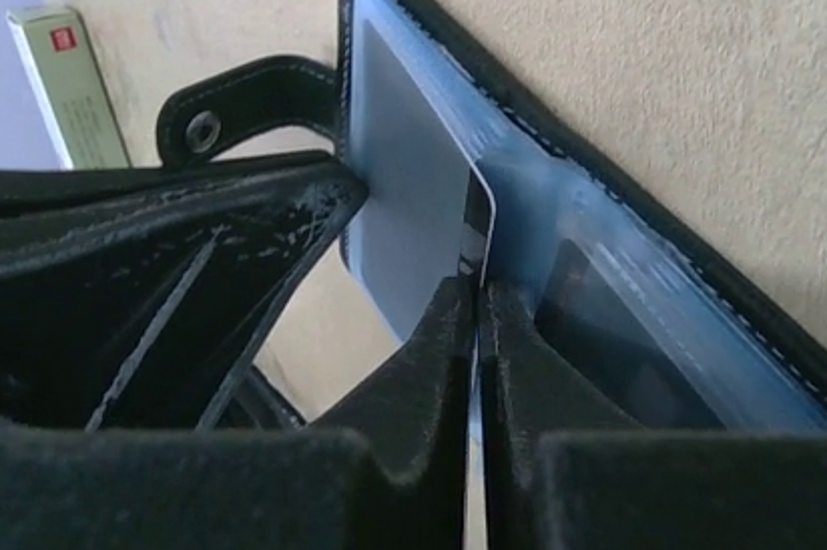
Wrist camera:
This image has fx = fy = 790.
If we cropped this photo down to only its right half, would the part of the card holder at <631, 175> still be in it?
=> yes
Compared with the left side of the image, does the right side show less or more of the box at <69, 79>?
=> less
